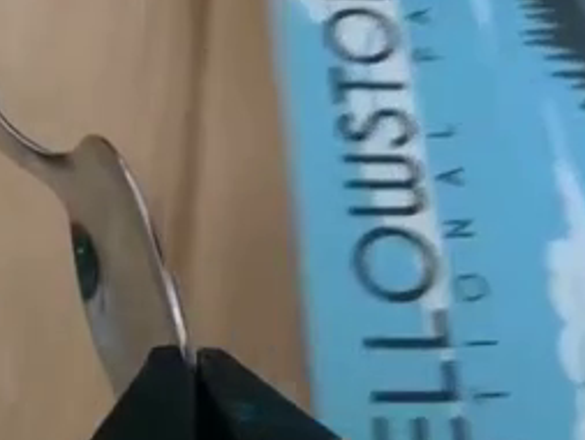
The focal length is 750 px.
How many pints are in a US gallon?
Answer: There are 8 pints in a US gallon.
How far is point x=202, y=251 away from point x=220, y=394 in millimetres? A rough figure will do.
Answer: 72 millimetres.
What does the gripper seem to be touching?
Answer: A shiny, curved metal object
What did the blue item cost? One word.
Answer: Unknown
Distance of point x=350, y=262 from the lens in millimetres? A rough figure will do.
Answer: 145 millimetres.
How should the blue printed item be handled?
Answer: Hold it gently by its edges to avoid scratching the printed design.
